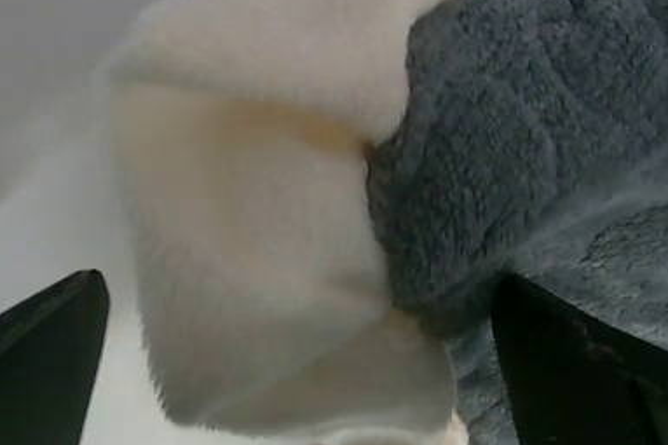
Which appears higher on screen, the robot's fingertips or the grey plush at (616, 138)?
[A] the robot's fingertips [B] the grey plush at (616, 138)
B

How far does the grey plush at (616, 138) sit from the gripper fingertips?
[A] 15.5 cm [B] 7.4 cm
B

